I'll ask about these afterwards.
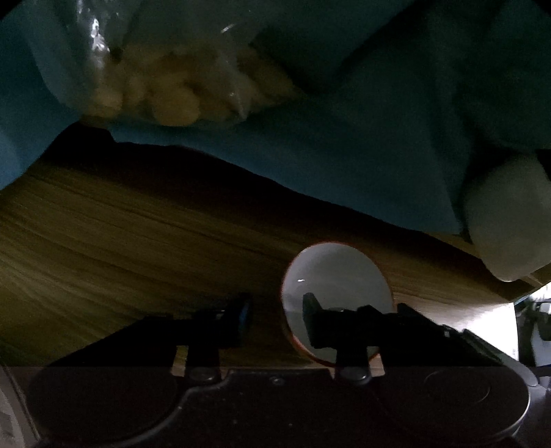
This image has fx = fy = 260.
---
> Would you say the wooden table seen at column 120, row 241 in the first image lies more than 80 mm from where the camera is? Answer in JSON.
{"value": true}
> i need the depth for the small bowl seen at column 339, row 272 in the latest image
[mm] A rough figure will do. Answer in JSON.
{"value_mm": 169}
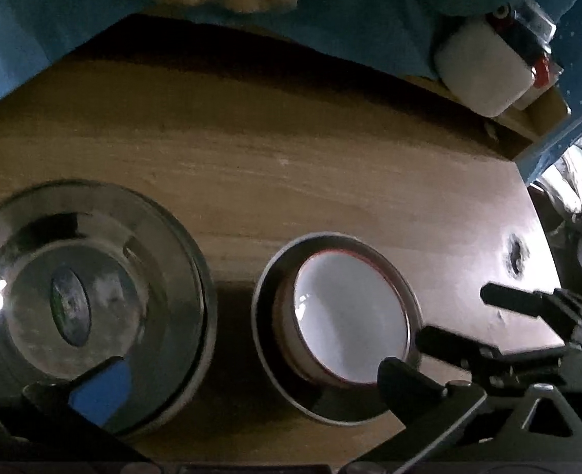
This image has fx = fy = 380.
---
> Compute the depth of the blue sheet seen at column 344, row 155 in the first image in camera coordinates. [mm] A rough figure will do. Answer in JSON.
{"value_mm": 161}
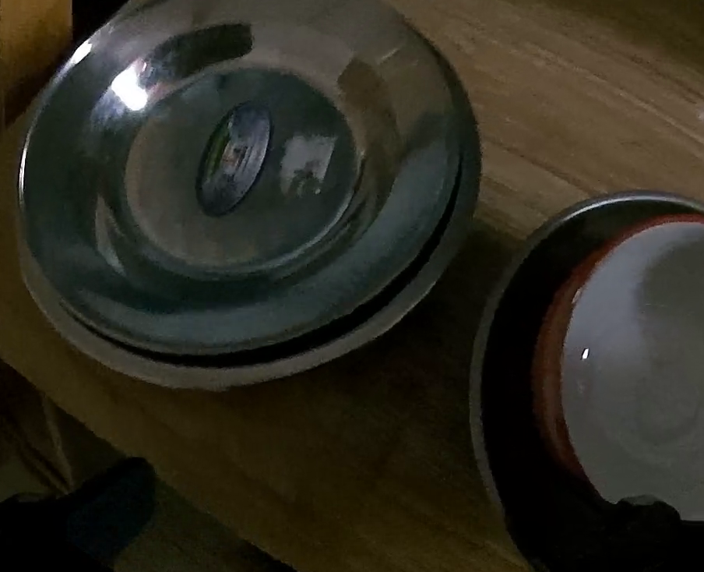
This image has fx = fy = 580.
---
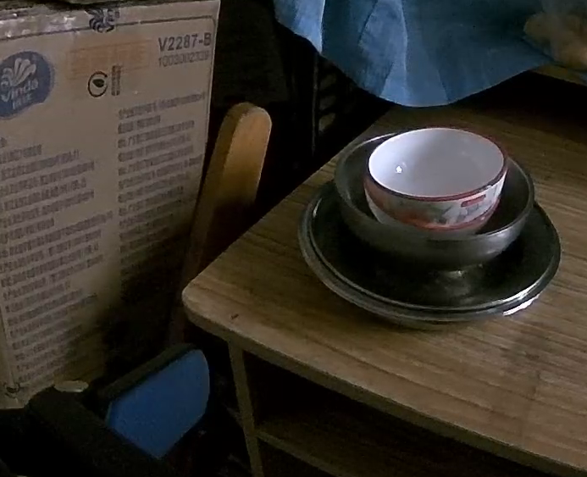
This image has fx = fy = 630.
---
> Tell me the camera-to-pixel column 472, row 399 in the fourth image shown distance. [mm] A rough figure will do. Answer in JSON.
{"value_mm": 302}
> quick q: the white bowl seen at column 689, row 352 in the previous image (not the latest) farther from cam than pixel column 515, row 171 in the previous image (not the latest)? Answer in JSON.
{"value": false}
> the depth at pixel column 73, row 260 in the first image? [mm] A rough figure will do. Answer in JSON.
{"value_mm": 144}
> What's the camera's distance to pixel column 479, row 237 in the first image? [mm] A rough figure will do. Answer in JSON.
{"value_mm": 164}
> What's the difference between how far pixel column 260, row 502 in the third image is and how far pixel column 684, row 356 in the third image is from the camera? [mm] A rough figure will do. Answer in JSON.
{"value_mm": 32}
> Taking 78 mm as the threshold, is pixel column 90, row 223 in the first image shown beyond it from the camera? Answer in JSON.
{"value": true}
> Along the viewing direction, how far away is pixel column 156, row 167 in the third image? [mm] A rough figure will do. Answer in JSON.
{"value_mm": 203}
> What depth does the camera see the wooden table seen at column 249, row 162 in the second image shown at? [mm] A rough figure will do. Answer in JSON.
{"value_mm": 315}
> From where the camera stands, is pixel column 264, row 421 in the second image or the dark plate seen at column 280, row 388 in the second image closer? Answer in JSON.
{"value": "dark plate seen at column 280, row 388 in the second image"}
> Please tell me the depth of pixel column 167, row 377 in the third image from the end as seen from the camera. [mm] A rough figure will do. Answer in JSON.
{"value_mm": 192}
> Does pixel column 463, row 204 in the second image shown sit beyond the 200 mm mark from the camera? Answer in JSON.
{"value": true}
